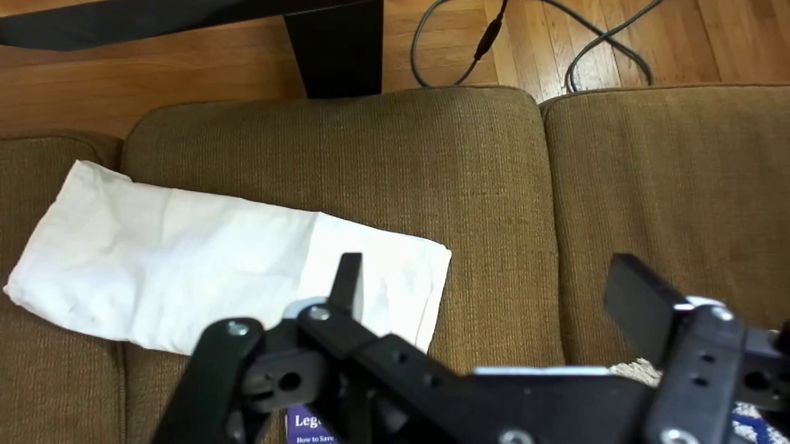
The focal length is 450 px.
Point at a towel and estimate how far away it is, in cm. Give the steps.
Position in the image: (203, 258)
Edges: (31, 236), (435, 324)
Size in pixels = sqrt((435 - 31)**2 + (324 - 236)**2) = 413 px
Physical size ~ 45.9 cm
Distance from the camera = focal length * physical size / size in pixels = 450 * 45.9 / 413 = 50.0 cm
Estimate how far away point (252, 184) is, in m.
0.540
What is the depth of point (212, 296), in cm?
50.8
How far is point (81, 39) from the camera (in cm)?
38.7
